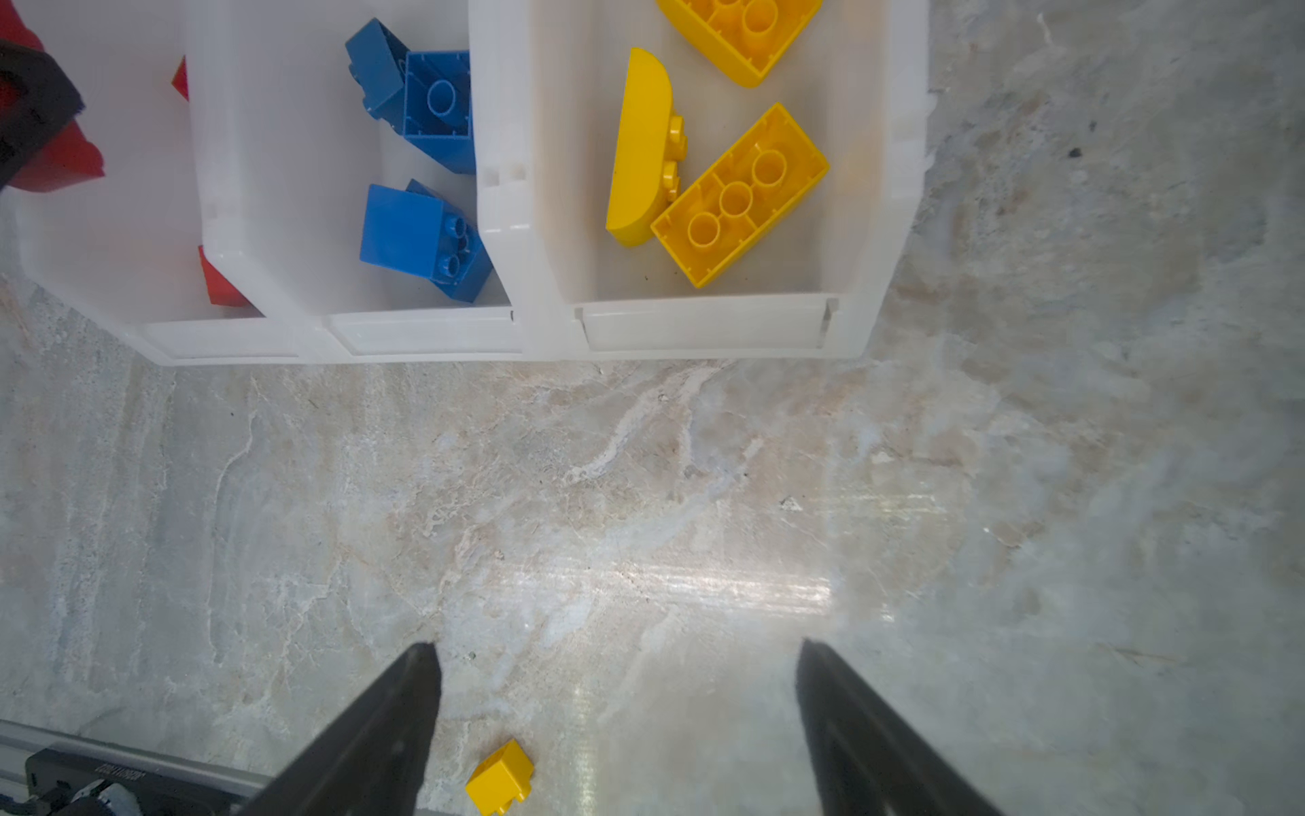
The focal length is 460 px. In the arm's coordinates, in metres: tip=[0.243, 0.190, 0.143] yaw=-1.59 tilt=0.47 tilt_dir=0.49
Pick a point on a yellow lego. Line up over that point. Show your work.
Yellow lego: at (650, 137)
Going straight down, the gripper lands at: (697, 505)
Error right in the picture ≈ -0.016 m
Error up in the picture ≈ 0.145 m
Picture right, in the arm's axes = (cos(yaw), sin(yaw)) = (cos(-1.59), sin(-1.59)) = (-0.019, -1.000)
Picture up, in the arm's axes = (-sin(yaw), cos(yaw)) = (1.000, -0.019)
Move = error right × picture right + error up × picture up = -0.016 × (-0.019, -1.000) + 0.145 × (1.000, -0.019) = (0.145, 0.013) m
Target = tip + move = (0.243, 0.190) + (0.145, 0.013) = (0.388, 0.203) m
Length of the move = √(0.145² + 0.013²) = 0.146 m
Lined up before moving (within 0.02 m)? 0.146 ≥ 0.02, so no
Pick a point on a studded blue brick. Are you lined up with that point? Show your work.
Studded blue brick: at (419, 239)
Going straight down, the gripper lands at: (697, 505)
Error right in the picture ≈ -0.117 m
Error up in the picture ≈ 0.114 m
Picture right, in the arm's axes = (cos(yaw), sin(yaw)) = (cos(-1.59), sin(-1.59)) = (-0.019, -1.000)
Picture up, in the arm's axes = (-sin(yaw), cos(yaw)) = (1.000, -0.019)
Move = error right × picture right + error up × picture up = -0.117 × (-0.019, -1.000) + 0.114 × (1.000, -0.019) = (0.116, 0.115) m
Target = tip + move = (0.243, 0.190) + (0.116, 0.115) = (0.359, 0.305) m
Length of the move = √(0.116² + 0.115²) = 0.163 m
Lined up (within 0.02 m)? 0.163 ≥ 0.02, so no
